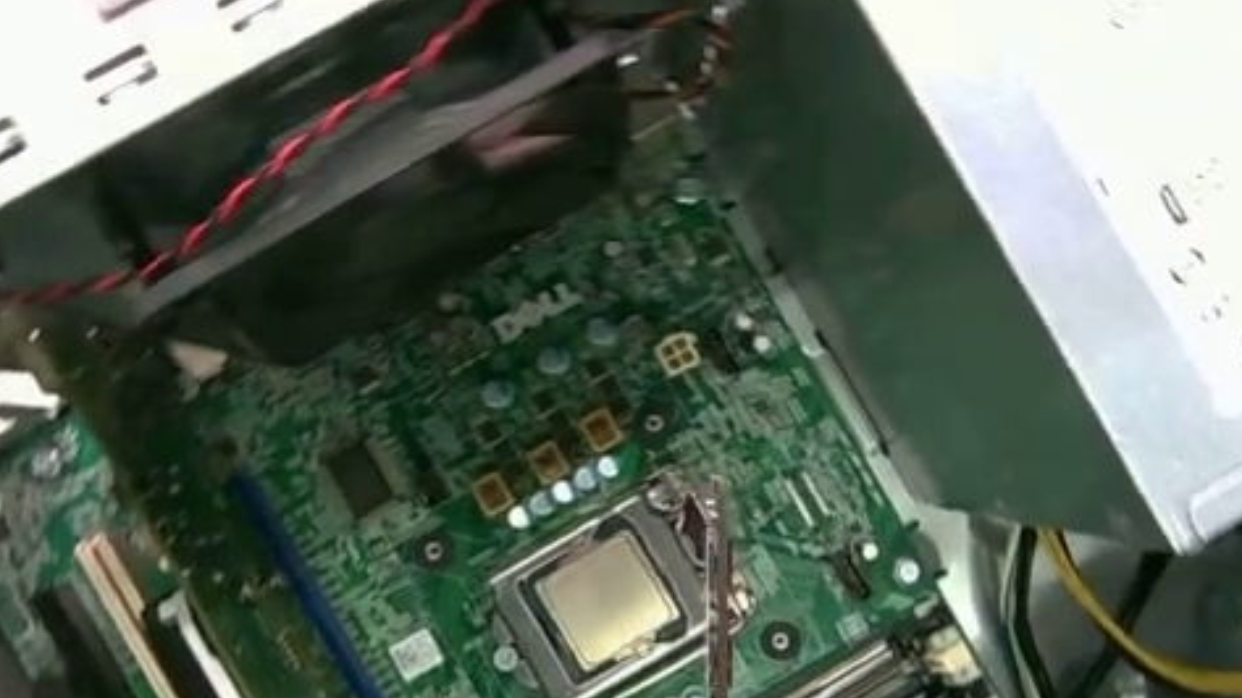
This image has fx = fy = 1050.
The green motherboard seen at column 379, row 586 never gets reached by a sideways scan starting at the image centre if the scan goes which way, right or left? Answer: right
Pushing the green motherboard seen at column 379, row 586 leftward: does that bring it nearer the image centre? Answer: no
